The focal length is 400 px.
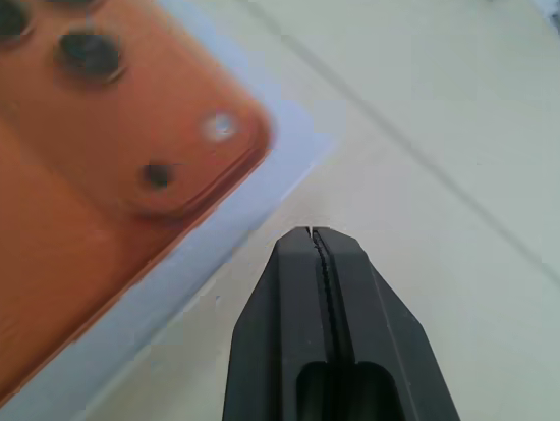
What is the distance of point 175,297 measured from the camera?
0.095 metres

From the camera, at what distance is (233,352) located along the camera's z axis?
0.203 ft

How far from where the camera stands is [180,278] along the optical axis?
0.318 feet

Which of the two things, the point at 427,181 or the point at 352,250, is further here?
the point at 427,181

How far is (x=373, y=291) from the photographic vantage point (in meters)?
0.069

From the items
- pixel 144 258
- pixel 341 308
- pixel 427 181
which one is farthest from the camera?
pixel 427 181

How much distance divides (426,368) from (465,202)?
16.0 centimetres

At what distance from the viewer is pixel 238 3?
18.6cm

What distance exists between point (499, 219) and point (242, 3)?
0.552ft

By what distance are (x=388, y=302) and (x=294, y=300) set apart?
0.017 metres

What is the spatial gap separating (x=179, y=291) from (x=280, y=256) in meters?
0.033

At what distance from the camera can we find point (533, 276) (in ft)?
0.661

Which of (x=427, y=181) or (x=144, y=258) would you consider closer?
(x=144, y=258)

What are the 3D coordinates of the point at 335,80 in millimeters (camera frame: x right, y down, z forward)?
(27, -64, 197)

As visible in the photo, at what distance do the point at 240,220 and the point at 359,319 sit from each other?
0.052 meters

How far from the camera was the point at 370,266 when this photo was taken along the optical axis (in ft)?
0.246

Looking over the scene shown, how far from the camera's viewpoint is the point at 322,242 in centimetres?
8.5

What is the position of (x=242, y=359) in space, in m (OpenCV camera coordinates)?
(-0.006, 0.023, 0.060)

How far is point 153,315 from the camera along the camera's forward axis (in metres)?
0.091

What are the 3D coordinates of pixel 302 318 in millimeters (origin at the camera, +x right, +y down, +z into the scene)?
(4, 17, 63)

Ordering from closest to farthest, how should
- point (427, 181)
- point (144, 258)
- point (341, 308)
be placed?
point (341, 308) < point (144, 258) < point (427, 181)
